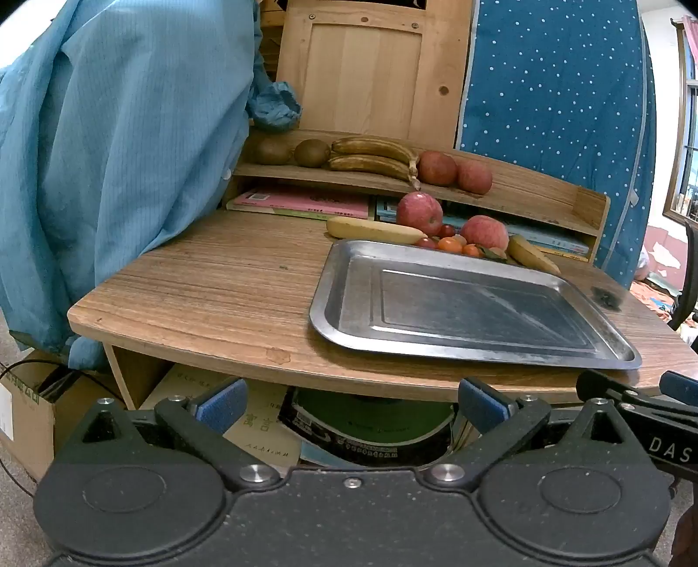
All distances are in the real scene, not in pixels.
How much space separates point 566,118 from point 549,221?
258mm

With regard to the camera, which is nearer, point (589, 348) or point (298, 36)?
point (589, 348)

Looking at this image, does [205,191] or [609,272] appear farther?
[609,272]

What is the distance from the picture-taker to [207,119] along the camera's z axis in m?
0.327

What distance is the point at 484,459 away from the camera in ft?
0.208

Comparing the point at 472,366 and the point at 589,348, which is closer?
the point at 472,366

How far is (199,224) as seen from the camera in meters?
0.400

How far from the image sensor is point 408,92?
0.505m

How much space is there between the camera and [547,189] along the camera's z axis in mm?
552

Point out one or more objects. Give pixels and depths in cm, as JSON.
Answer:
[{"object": "metal tray", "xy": [349, 305], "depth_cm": 26.3}]

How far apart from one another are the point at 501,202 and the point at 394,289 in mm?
338

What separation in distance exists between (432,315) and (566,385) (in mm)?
124

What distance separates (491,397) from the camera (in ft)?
0.345

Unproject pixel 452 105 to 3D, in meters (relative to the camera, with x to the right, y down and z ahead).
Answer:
(0.185, -0.360, 0.505)

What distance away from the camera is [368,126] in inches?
21.46

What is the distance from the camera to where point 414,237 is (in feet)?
1.252

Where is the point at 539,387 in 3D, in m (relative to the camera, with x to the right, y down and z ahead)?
(0.130, 0.060, 0.195)

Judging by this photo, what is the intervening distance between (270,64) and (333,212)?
415mm
